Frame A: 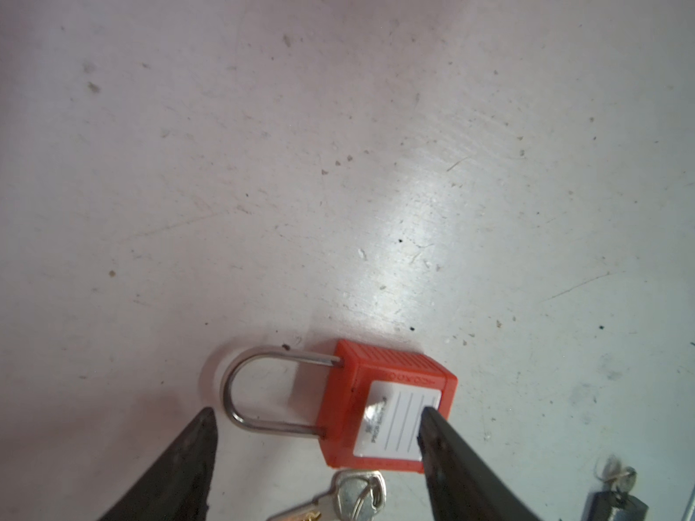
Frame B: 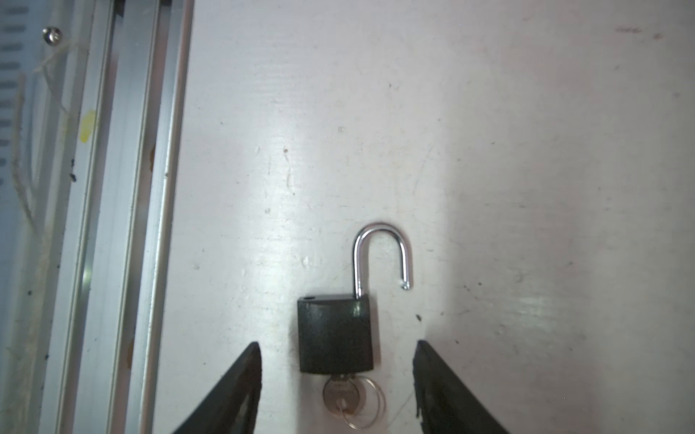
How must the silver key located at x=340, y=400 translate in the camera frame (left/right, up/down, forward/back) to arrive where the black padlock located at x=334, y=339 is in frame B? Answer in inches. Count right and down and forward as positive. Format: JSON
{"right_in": -0.1, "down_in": -1.2, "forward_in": -0.3}
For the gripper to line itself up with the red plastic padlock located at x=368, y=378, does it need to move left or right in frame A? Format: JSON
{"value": "right"}
